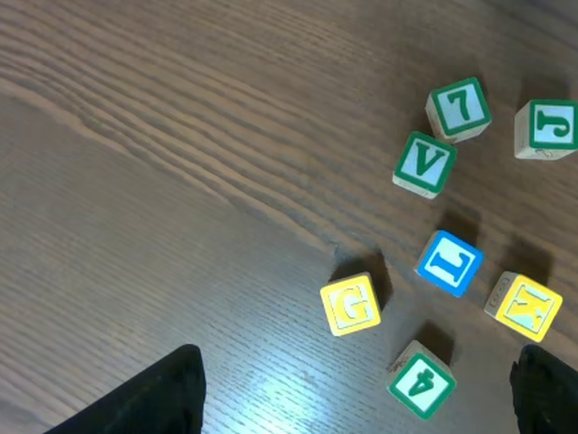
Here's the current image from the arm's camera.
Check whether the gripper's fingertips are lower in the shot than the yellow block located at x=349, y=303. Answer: yes
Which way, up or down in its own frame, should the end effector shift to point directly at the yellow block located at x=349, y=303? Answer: down
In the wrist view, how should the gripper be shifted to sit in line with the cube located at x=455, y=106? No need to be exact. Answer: 61 millimeters right and 19 millimeters up
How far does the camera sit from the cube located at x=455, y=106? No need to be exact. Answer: about 258 millimeters
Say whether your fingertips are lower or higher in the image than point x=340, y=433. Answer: higher
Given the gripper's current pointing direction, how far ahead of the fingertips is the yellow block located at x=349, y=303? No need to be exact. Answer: about 136 millimeters
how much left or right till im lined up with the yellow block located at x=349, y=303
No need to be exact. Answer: 2 millimeters left
